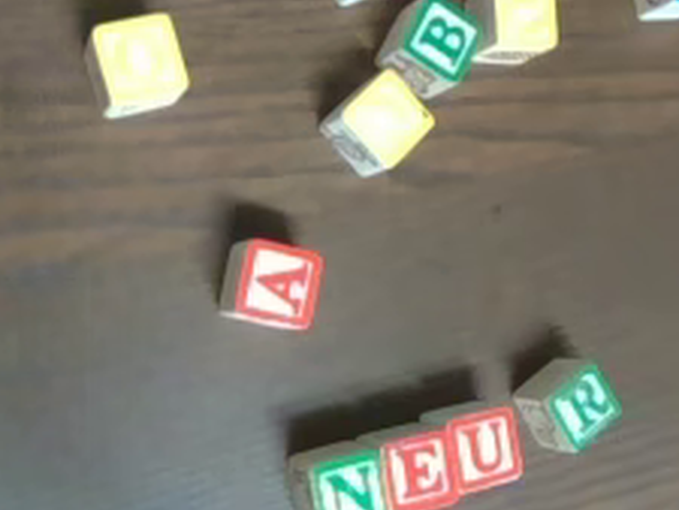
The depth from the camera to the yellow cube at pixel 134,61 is 14.2 inches.
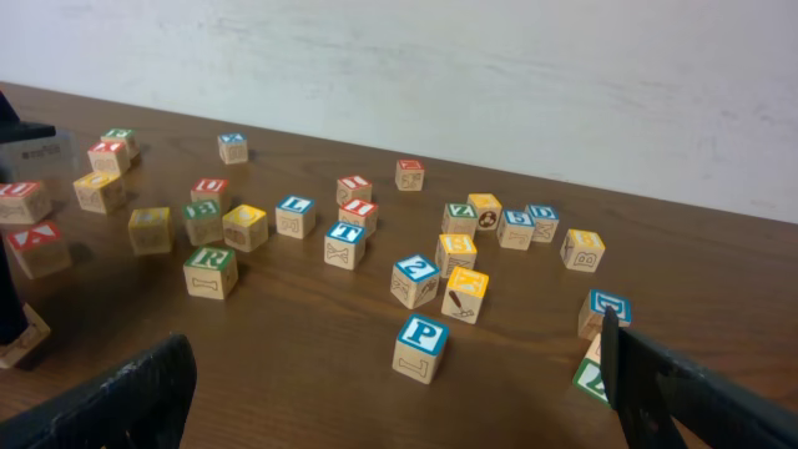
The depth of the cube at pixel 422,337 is 10.9 inches.
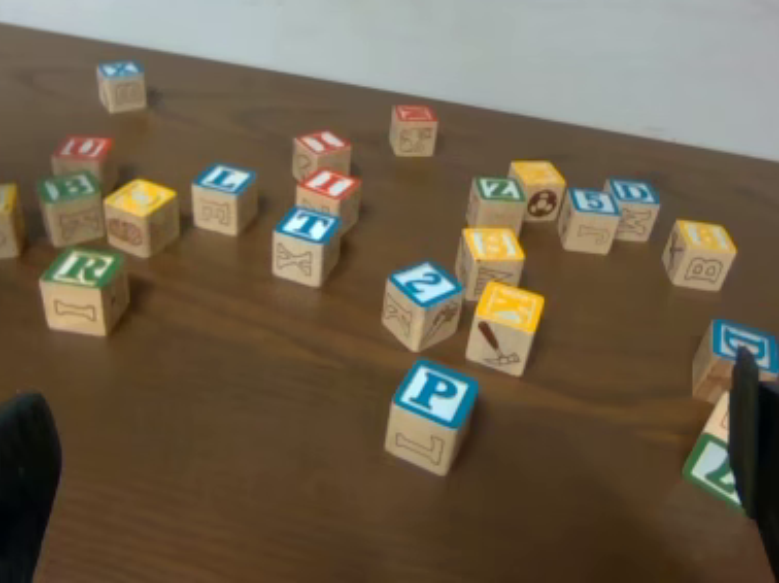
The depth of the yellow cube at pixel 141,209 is 14.6 inches.
